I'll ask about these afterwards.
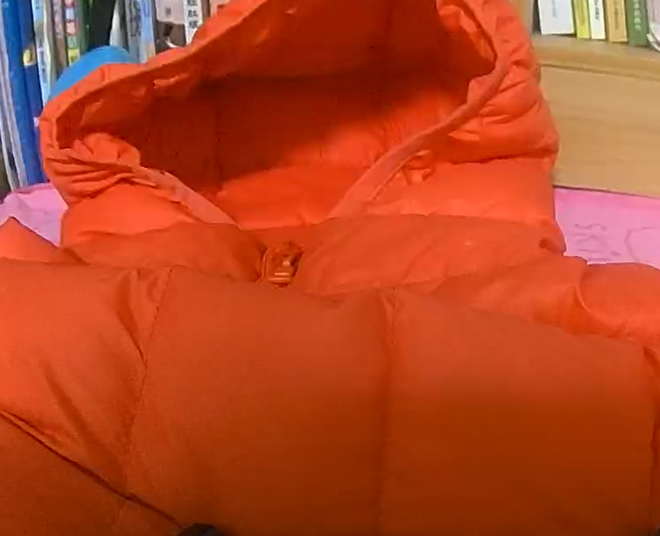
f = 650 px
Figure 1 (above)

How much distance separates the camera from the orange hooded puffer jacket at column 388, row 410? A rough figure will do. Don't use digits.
six inches
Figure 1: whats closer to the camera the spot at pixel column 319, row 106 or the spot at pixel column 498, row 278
the spot at pixel column 498, row 278
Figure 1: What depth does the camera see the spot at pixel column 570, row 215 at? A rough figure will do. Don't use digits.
thirteen inches
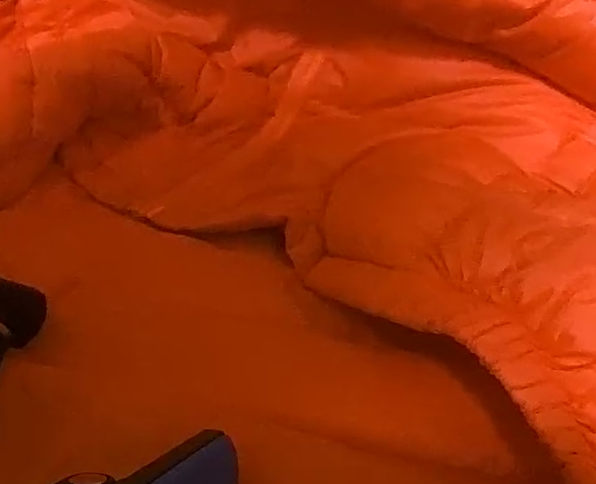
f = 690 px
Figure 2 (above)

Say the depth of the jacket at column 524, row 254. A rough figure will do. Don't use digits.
seven inches
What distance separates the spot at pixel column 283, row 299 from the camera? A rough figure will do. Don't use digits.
nine inches
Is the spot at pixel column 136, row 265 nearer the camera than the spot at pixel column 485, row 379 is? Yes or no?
no
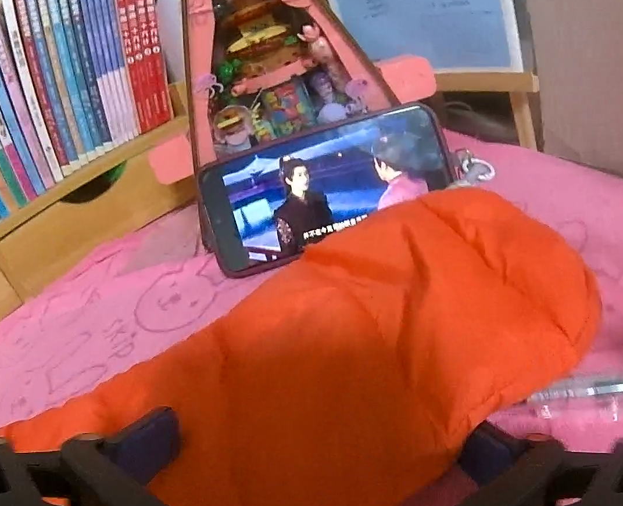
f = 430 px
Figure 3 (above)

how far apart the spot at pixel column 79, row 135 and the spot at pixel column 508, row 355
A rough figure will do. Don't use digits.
seventeen inches
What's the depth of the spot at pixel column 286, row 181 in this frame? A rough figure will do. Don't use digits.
eleven inches
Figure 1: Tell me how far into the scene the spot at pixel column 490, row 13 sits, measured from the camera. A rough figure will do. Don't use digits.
ten inches
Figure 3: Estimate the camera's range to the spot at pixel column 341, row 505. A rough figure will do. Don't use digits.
four inches
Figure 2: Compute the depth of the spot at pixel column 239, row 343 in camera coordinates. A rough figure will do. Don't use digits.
eight inches
